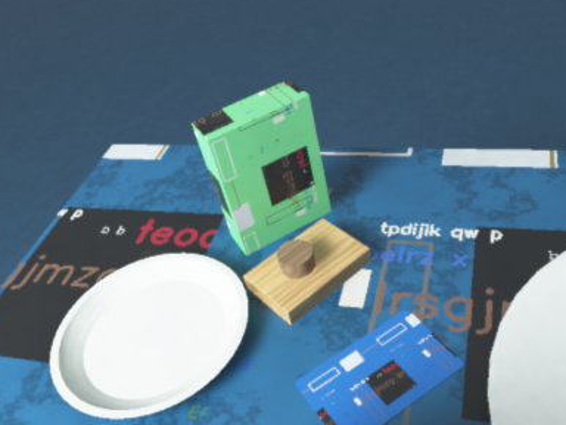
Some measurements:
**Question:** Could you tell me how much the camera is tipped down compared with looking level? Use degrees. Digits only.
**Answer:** 40

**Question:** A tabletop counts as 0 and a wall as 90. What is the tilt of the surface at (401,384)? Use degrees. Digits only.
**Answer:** 0

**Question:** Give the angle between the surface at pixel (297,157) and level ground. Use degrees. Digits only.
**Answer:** 90

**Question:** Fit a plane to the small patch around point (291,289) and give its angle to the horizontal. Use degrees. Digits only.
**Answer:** 0

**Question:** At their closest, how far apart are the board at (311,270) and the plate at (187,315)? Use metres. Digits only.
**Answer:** 0.004

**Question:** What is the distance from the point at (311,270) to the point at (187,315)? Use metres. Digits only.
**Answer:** 0.089

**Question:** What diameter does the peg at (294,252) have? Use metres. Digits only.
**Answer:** 0.024

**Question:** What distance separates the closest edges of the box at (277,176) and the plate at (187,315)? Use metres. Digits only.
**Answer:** 0.021

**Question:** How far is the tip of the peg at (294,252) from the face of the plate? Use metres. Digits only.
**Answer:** 0.013

